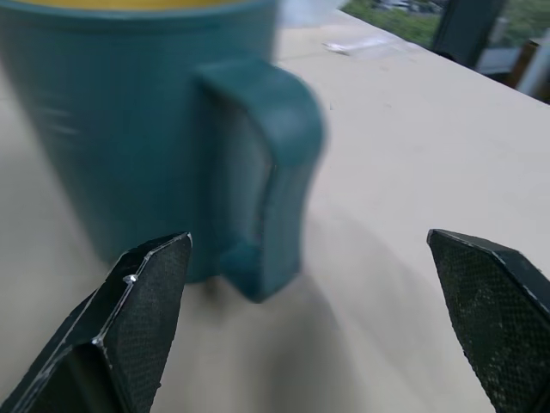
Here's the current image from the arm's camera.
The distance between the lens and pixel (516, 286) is 65 millimetres.
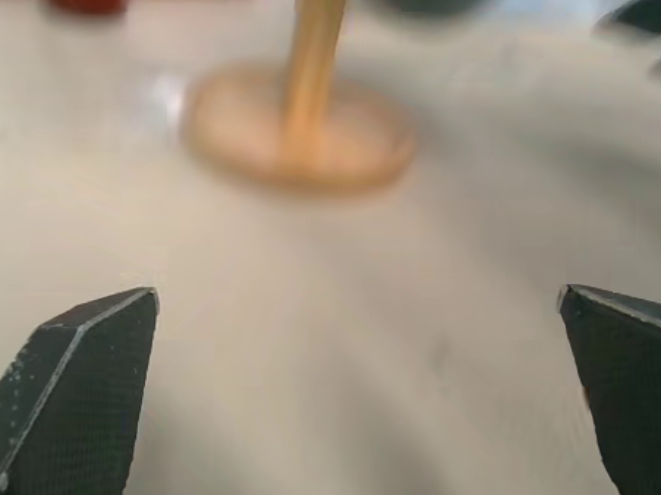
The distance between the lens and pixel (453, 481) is 158 millimetres.
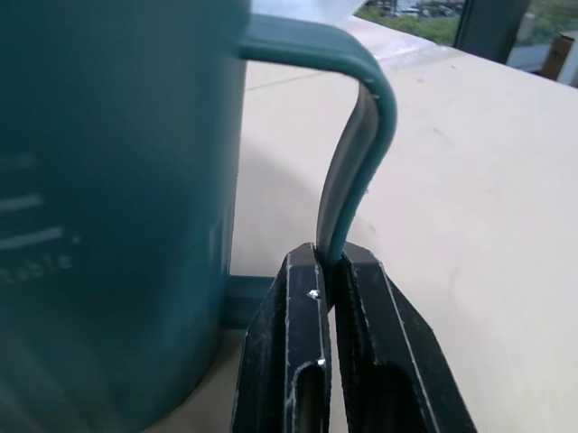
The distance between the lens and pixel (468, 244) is 141 millimetres.
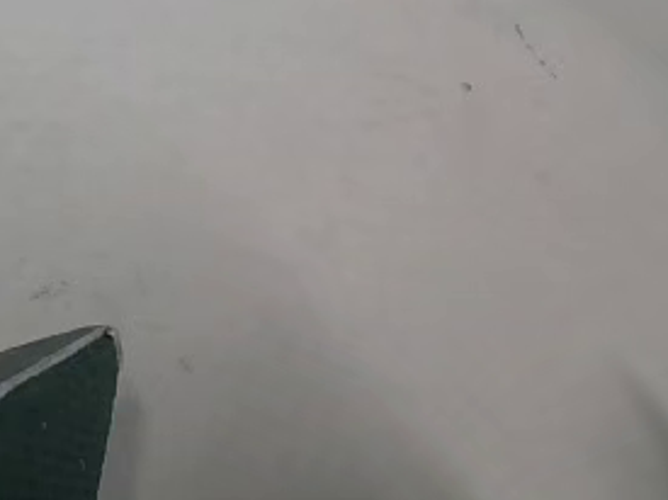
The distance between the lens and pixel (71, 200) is 145 millimetres.
